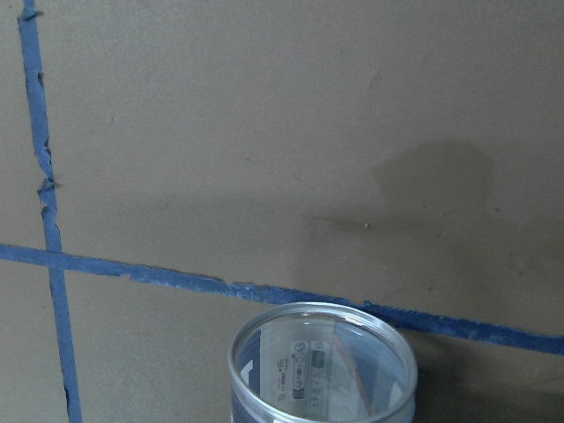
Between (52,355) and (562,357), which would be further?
(52,355)

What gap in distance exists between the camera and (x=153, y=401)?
0.801ft

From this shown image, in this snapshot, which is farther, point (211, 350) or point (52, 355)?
point (52, 355)

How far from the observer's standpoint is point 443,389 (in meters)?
0.199

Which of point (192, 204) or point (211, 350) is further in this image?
point (211, 350)

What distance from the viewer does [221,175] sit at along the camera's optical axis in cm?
19.4

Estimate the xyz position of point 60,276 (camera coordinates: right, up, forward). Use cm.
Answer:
(-12.6, -3.6, 23.3)

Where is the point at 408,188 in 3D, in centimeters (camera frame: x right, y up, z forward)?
(5.4, 1.1, 17.7)

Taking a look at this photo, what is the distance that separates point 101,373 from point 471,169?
0.764 feet

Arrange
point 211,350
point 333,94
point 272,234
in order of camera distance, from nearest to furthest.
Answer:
1. point 333,94
2. point 272,234
3. point 211,350

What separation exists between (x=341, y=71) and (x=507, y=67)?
63 millimetres

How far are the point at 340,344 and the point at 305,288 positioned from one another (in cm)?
3.0

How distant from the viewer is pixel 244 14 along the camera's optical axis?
0.564 feet

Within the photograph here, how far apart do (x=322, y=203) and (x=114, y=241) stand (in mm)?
114

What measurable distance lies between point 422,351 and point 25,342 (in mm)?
234

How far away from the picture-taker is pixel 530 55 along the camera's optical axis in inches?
6.04

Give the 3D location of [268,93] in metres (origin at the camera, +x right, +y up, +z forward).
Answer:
(-0.006, 0.052, 0.179)

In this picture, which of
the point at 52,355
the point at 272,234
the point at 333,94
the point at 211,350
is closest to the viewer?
the point at 333,94

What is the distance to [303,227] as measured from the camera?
192mm

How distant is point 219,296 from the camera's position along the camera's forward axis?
213 millimetres

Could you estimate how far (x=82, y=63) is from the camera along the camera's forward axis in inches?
7.66

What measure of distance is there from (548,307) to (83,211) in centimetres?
22.9

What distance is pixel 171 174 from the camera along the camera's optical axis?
200 millimetres
